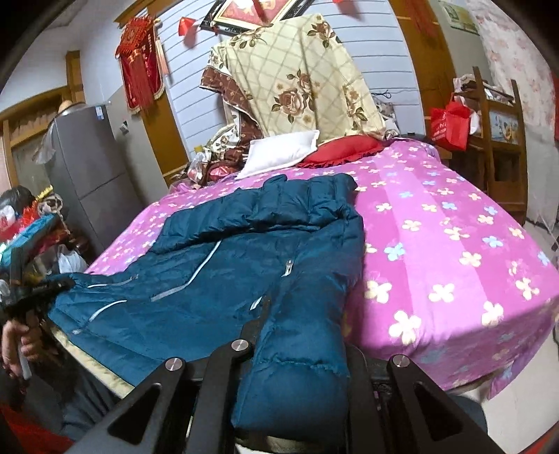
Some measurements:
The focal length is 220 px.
Find out if the spot at [332, 146] is farther than 160 centimetres from the camera
Reply YES or NO.
NO

Find out if the spot at [343, 242] is farther than 50 centimetres from the camera
Reply YES or NO.
NO

Find out if the spot at [349, 243] is farther than 70 centimetres from the camera
Reply YES or NO.
NO

Find out if the spot at [275, 166] is farther than 50 centimetres from the camera
Reply YES or NO.
YES

Find out if the spot at [237, 131] is farther than 200 centimetres from the camera
Reply YES or NO.
NO

Find out if the spot at [101, 240] is farther than 300 centimetres from the camera
Reply YES or NO.
NO

100 centimetres — is the spot at [123, 250] closer than that to the camera? Reply YES or NO.
YES

